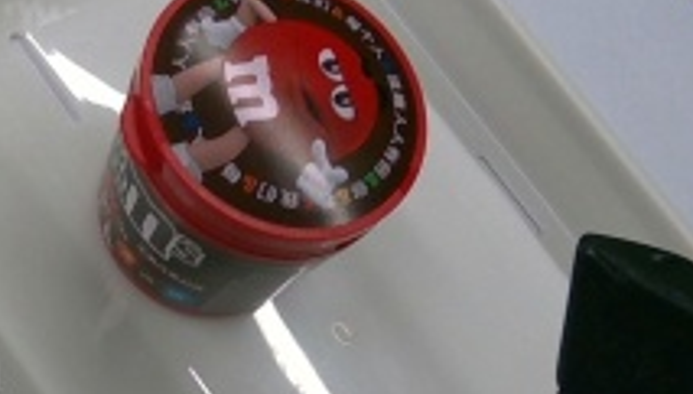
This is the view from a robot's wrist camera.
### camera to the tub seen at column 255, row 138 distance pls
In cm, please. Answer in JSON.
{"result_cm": 14.1}

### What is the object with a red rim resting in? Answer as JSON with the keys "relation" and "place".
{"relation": "in", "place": "white tray"}

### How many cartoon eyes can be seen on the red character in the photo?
There are two cartoon eyes.

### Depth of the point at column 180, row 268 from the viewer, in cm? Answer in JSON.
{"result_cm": 16.5}

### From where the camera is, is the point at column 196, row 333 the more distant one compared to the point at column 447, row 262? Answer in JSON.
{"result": false}

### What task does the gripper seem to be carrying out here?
It seems to be reaching to pick up a round M&M's container.

